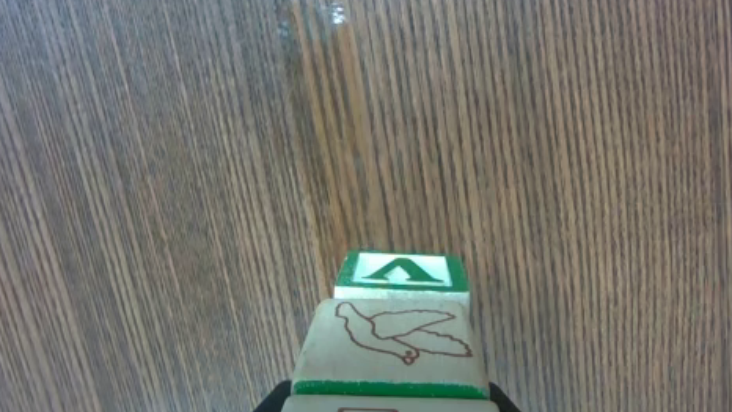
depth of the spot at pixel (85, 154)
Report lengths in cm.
~13.9 cm.
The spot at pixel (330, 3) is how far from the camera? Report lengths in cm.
~12.7 cm.
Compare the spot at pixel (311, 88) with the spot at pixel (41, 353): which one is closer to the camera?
The spot at pixel (311, 88).
